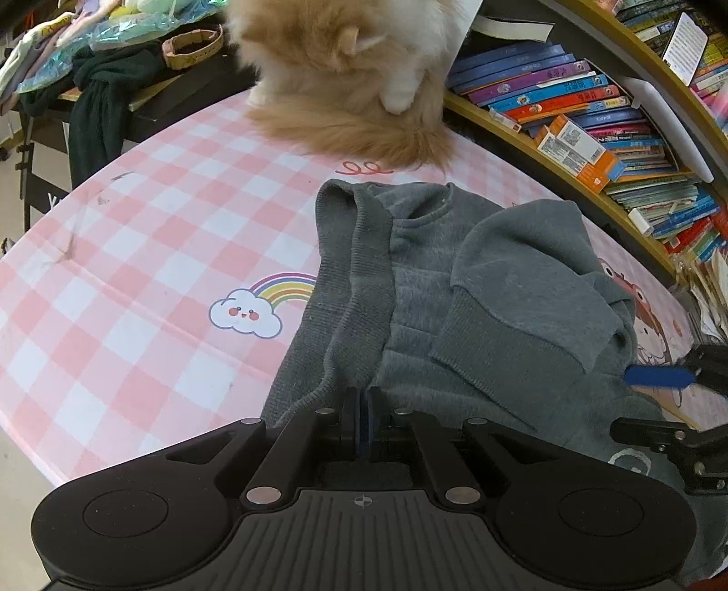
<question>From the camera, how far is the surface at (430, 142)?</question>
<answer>~36.6 cm</answer>
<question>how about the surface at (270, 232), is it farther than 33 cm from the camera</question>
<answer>no</answer>
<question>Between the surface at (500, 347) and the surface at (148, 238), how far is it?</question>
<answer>~23.1 cm</answer>
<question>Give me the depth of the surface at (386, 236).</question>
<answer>~22.7 cm</answer>
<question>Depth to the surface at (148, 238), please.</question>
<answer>~18.6 cm</answer>
